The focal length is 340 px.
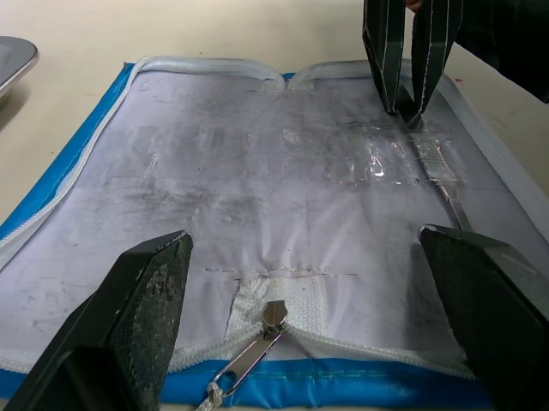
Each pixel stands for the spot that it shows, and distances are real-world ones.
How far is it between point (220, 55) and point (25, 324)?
0.190 meters

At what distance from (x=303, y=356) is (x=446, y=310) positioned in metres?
0.039

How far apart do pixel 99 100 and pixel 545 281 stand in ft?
0.637

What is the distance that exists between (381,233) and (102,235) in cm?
9.1

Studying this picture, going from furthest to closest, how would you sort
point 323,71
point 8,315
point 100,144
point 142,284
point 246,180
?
1. point 323,71
2. point 100,144
3. point 246,180
4. point 8,315
5. point 142,284

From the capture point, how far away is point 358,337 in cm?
8.3

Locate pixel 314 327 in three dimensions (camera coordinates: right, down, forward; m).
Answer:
(0.010, 0.031, 0.085)

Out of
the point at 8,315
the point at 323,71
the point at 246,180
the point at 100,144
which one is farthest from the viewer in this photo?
the point at 323,71

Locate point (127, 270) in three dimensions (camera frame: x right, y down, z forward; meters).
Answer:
(-0.030, 0.013, 0.068)

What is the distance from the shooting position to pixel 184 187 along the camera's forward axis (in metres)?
0.125

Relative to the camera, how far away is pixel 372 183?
12.0 cm

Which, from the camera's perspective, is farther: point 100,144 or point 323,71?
point 323,71

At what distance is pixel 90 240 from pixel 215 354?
59mm

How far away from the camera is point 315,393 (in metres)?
0.075

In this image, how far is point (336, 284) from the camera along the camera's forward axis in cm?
9.4

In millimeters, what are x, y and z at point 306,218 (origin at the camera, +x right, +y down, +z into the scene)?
(10, 4, 111)

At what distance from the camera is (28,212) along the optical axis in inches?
4.66

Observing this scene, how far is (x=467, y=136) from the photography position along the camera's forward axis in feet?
0.465

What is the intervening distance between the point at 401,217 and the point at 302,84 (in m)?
0.098

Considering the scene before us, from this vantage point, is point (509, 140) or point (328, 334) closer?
point (328, 334)

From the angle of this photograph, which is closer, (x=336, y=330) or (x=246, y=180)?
(x=336, y=330)

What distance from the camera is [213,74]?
0.191m

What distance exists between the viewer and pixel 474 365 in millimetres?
73
